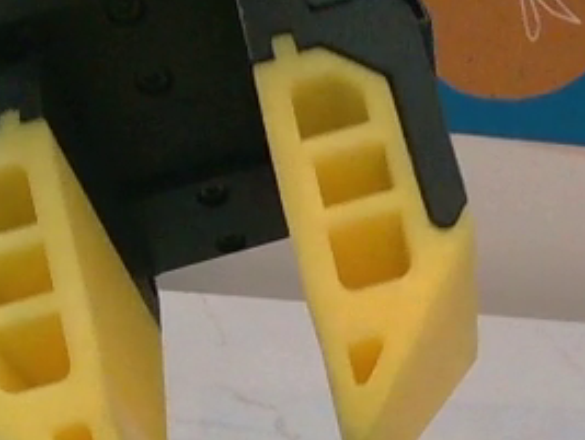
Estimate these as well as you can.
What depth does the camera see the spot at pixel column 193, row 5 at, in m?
0.149 m.
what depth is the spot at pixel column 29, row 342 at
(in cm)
12.5 cm.
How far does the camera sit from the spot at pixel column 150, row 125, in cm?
16.6 cm.
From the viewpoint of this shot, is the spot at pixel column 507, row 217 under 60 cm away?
No.
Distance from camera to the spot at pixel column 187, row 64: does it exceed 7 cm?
Yes.
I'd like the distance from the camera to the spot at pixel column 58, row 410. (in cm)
11.7 cm.
